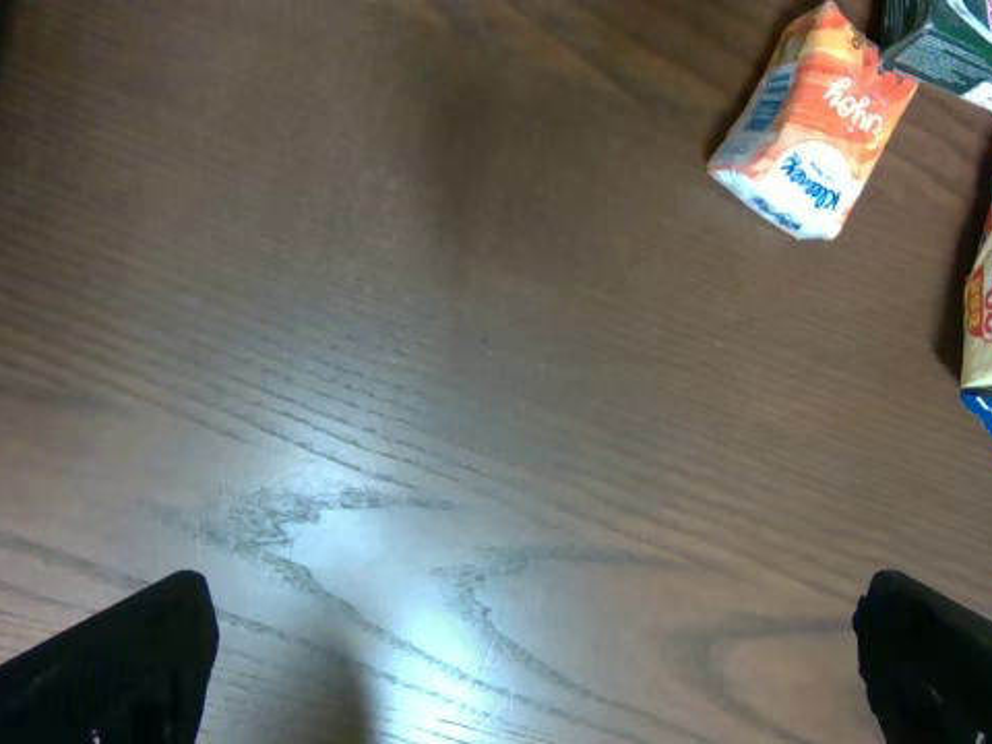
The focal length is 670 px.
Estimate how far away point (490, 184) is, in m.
0.268
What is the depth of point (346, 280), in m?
0.267
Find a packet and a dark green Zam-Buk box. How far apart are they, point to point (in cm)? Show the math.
Packet: pixel (798, 153), depth: about 24.4 cm
Dark green Zam-Buk box: pixel (968, 44), depth: about 23.6 cm
Offset across the image: about 6.9 cm
Depth offset = 24.4 - 23.6 = 0.8 cm
Straight-line distance = sqrt(offset across the image^2 + depth offset^2) = sqrt(6.9^2 + 0.8^2) = 6.9 cm
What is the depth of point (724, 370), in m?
0.292
